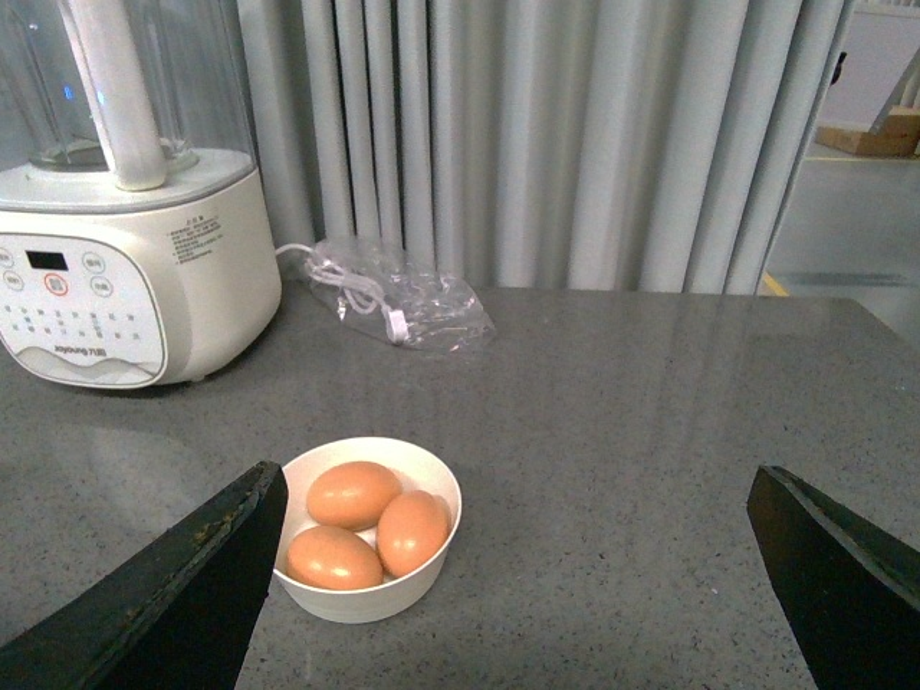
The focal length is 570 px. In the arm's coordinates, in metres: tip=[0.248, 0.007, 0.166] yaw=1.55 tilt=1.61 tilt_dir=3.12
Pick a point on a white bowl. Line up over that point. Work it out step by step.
White bowl: at (371, 595)
Where the gripper would land: below the picture
Error right in the picture ≈ -0.060 m
Error up in the picture ≈ 0.120 m
Picture right, in the arm's axes = (cos(yaw), sin(yaw)) = (cos(1.55), sin(1.55)) = (0.021, 1.000)
Picture up, in the arm's axes = (-sin(yaw), cos(yaw)) = (-1.000, 0.021)
Move = error right · picture right + error up · picture up = -0.060 · (0.021, 1.000) + 0.120 · (-1.000, 0.021) = (-0.121, -0.057) m
New position = tip + move = (0.248, 0.007) + (-0.121, -0.057) = (0.127, -0.050) m
Length of the move = √((-0.121)² + (-0.057)²) = 0.134 m
Lined up before the move (within 0.02 m)? 0.134 ≥ 0.02, so no
